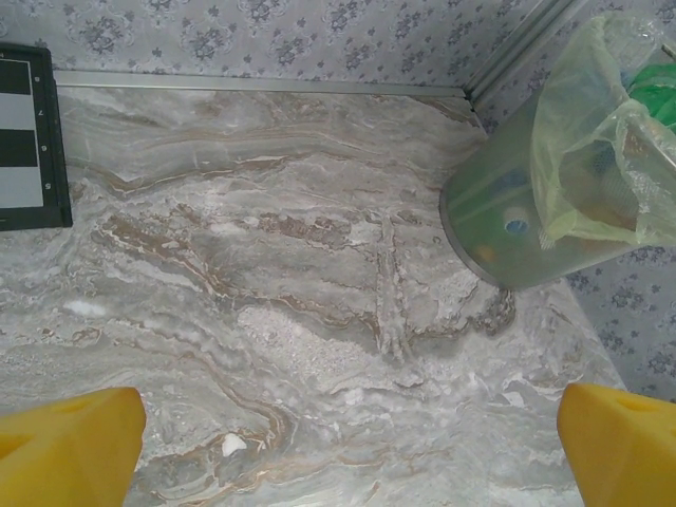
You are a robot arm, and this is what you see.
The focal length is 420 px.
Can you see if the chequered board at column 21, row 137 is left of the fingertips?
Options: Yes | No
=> Yes
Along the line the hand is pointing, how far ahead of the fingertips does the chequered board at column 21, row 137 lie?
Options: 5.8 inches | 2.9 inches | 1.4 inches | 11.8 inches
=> 11.8 inches
